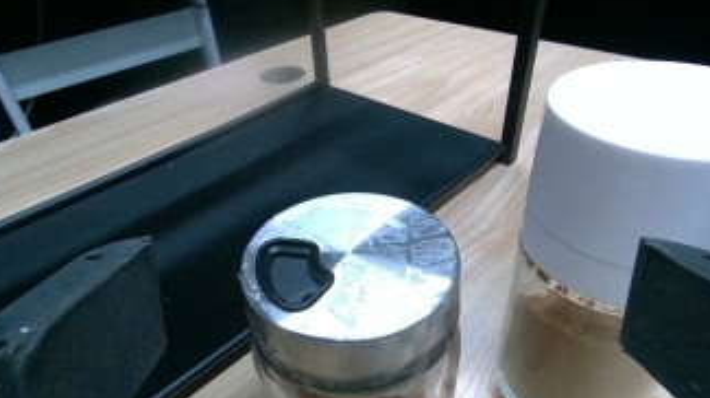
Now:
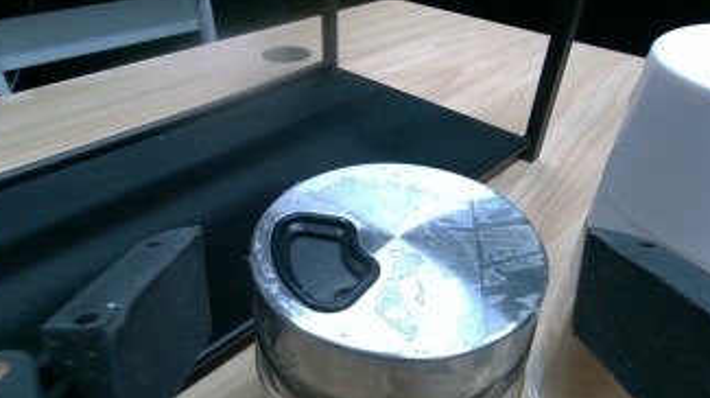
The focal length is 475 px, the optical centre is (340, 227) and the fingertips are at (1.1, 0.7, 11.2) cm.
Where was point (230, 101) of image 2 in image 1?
[232, 125]
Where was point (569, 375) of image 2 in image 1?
[521, 353]
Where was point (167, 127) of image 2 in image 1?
[176, 154]
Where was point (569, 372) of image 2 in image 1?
[521, 351]
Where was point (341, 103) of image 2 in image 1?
[333, 121]
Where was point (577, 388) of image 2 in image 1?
[530, 363]
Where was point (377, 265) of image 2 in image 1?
[332, 275]
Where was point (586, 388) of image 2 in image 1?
[537, 362]
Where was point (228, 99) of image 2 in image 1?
[230, 123]
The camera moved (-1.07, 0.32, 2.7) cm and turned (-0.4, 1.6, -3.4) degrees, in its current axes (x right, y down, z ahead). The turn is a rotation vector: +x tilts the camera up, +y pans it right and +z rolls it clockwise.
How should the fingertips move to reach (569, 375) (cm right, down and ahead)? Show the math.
Same point in image 1: (521, 353)
Lens distortion: small
With the camera's turn undone = (521, 353) rotated by (0.4, -1.6, 3.4) degrees = (498, 358)
Disparity in x = 498 - 569 = -71 px
Pixels from centre = 498 - 340 = 158 px
Depth = (focal length × move right - pixels from centre × move ahead) / disparity = (475 × (-1.07) - 158 × 2.7) / (-71) = (-508.25 - 426.6) / (-71) = -934.85 / (-71) = 13.2 cm
Right of the camera = (x - centre x) × depth / focal length = (569 - 340) × 13.2 / 475 = 6.4 cm
Down from the camera = (y - centre y) × depth / focal length = (375 - 227) × 13.2 / 475 = 4.1 cm
Offset = (right, down, depth) - fingertips = (6.4, 4.1, 13.2) - (1.1, 0.7, 11.2) = (5.3, 3.4, 2.0) cm
Is that point where the fingertips would close? no
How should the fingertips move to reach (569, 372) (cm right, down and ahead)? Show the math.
Same point in image 1: (521, 351)
Lens distortion: small
With the camera's turn undone = (521, 351) rotated by (0.4, -1.6, 3.4) degrees = (498, 356)
Disparity in x = 498 - 569 = -71 px
Pixels from centre = 498 - 340 = 158 px
Depth = (focal length × move right - pixels from centre × move ahead) / disparity = (475 × (-1.07) - 158 × 2.7) / (-71) = (-508.25 - 426.6) / (-71) = -934.85 / (-71) = 13.2 cm
Right of the camera = (x - centre x) × depth / focal length = (569 - 340) × 13.2 / 475 = 6.4 cm
Down from the camera = (y - centre y) × depth / focal length = (372 - 227) × 13.2 / 475 = 4.0 cm
Offset = (right, down, depth) - fingertips = (6.4, 4.0, 13.2) - (1.1, 0.7, 11.2) = (5.3, 3.3, 2.0) cm
Is that point where the fingertips would close? no
